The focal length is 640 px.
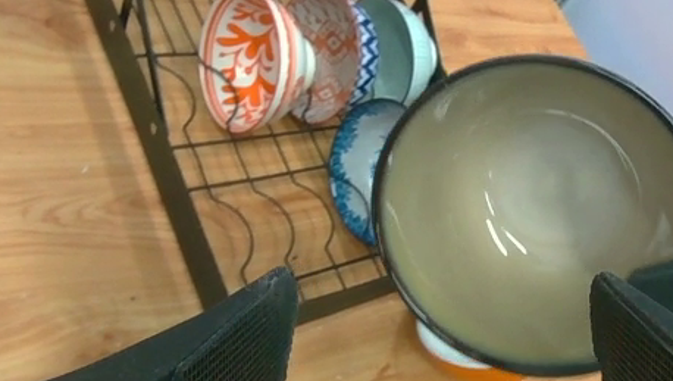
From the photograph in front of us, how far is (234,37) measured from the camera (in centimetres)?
55.6

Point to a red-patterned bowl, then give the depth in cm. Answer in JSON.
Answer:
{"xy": [247, 56], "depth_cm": 56.0}

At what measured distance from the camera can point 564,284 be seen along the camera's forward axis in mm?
235

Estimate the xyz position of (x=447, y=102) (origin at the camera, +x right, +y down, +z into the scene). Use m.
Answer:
(0.041, -0.032, 0.229)

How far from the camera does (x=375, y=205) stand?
0.250m

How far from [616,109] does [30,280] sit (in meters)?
0.380

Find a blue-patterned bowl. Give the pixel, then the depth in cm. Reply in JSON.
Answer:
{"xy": [353, 162], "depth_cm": 54.3}

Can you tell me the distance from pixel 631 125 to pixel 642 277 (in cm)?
5.3

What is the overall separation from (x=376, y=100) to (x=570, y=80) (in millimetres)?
311

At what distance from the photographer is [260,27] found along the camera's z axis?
54.6cm

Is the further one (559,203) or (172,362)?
(559,203)

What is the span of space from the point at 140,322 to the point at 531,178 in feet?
1.008

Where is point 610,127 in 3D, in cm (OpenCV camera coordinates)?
(9.7, -2.3, 21.4)

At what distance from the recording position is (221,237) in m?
0.504

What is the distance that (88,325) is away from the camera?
436 mm

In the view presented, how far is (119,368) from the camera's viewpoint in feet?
0.307

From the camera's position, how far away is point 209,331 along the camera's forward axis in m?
0.107

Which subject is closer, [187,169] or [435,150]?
[435,150]

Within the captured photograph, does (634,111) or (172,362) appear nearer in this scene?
(172,362)
